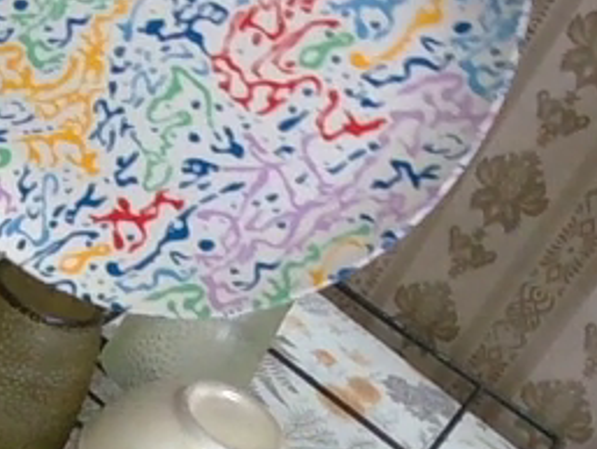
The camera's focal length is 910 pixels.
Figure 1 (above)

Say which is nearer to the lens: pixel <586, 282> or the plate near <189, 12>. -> plate near <189, 12>
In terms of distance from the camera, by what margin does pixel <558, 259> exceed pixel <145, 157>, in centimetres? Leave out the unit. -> 40.8
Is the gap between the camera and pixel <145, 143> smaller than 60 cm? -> yes
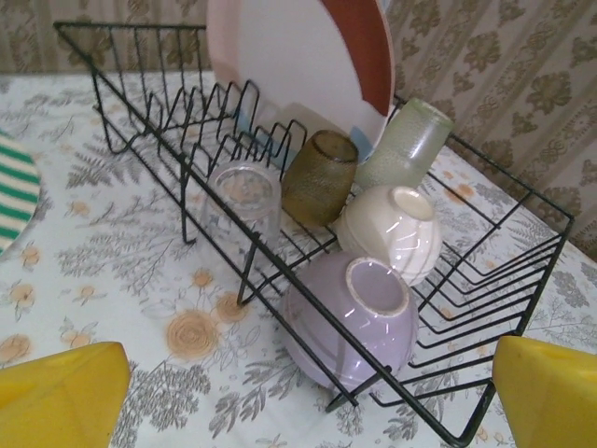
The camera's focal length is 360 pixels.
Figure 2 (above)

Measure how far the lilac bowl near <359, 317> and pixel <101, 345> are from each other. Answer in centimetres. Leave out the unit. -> 18.5
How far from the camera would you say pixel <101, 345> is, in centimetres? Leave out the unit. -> 8.8
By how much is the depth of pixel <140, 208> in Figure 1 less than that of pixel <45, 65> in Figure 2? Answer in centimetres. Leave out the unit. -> 12.6
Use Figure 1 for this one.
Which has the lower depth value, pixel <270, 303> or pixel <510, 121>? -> pixel <270, 303>
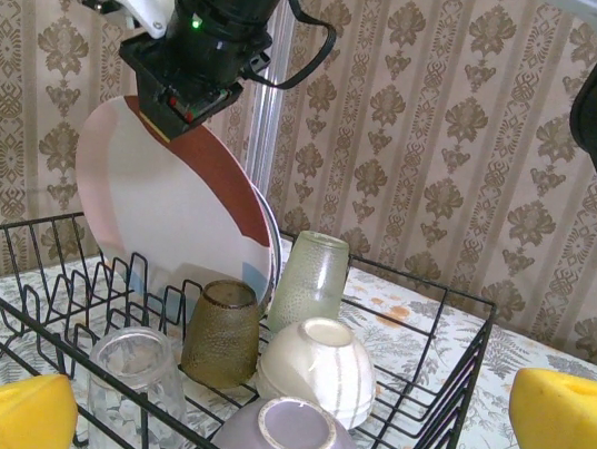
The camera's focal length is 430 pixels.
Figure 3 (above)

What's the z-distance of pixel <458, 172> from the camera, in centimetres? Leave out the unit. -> 74.1
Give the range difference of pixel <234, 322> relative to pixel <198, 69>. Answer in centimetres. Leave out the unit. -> 8.4
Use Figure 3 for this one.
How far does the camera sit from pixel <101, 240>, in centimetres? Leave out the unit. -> 49.9
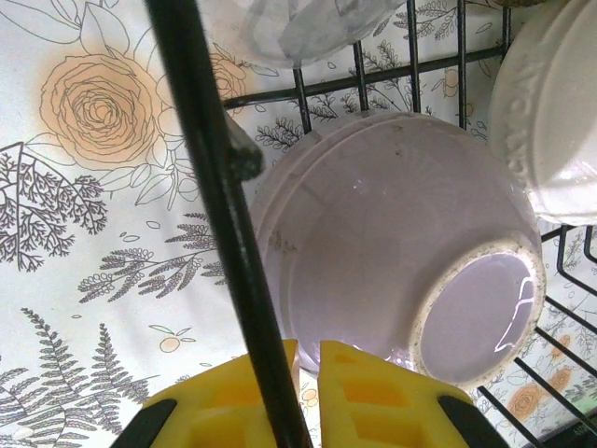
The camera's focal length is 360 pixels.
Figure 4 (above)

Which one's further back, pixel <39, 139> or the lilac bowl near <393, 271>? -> pixel <39, 139>
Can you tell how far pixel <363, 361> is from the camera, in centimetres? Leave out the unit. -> 7.7
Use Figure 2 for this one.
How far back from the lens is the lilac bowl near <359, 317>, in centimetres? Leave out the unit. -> 24.6
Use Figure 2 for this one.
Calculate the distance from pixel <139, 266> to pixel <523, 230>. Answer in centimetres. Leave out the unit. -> 56.6
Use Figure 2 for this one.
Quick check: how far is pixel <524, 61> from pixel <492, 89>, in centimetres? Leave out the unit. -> 6.5
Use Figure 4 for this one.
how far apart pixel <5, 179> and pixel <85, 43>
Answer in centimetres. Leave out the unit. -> 5.5
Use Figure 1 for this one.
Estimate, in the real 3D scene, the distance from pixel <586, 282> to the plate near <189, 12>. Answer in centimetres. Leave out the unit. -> 50.6
